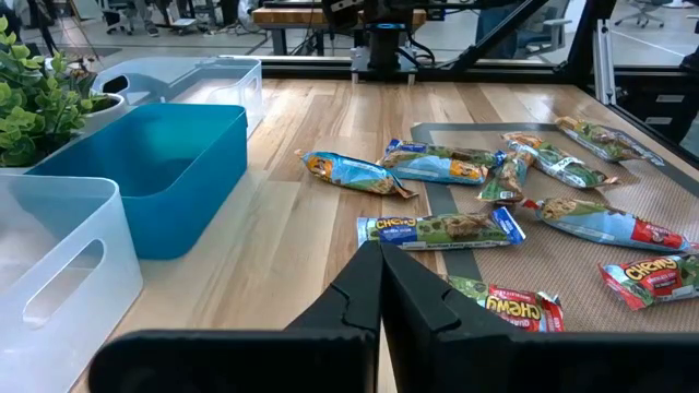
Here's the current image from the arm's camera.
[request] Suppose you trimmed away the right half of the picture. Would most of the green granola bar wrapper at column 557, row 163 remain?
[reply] No
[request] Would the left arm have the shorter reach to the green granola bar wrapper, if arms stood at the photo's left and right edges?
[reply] No
